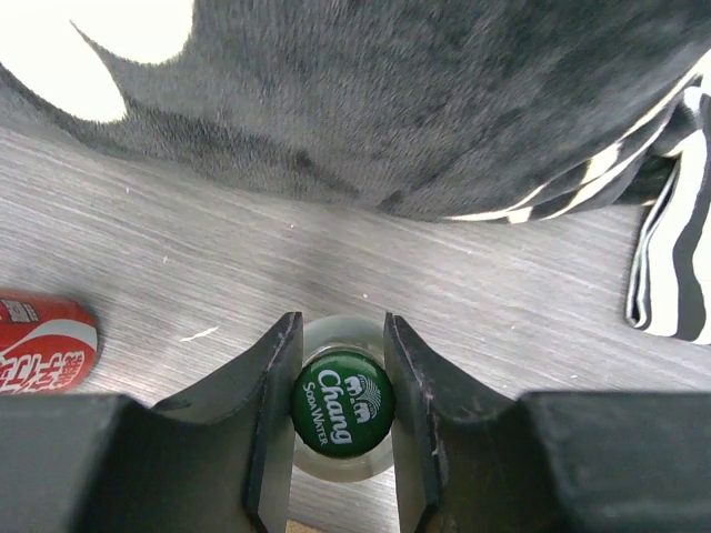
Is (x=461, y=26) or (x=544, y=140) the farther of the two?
(x=544, y=140)

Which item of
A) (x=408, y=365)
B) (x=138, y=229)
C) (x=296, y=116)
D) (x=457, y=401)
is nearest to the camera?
(x=457, y=401)

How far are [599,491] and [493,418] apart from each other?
1.3 cm

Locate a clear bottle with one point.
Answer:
(342, 402)

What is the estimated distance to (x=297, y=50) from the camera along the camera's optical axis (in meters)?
0.123

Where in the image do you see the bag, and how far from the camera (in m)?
(39, 344), 0.214 m

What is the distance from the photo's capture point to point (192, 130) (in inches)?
6.25

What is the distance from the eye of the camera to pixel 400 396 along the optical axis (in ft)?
0.320

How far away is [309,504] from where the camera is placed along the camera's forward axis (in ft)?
0.901

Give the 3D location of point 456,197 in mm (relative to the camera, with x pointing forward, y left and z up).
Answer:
(191, -47, 33)

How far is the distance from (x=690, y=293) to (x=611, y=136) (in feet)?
0.603

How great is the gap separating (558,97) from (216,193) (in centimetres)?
22.6

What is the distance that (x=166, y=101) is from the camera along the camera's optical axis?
14.6cm

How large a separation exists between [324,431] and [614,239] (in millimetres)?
294

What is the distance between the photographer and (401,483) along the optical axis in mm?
99

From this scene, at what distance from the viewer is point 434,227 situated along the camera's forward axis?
1.010ft

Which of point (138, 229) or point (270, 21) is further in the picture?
point (138, 229)

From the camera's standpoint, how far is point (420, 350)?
4.18 inches

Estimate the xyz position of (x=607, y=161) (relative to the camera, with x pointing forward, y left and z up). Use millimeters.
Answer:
(220, -131, 56)
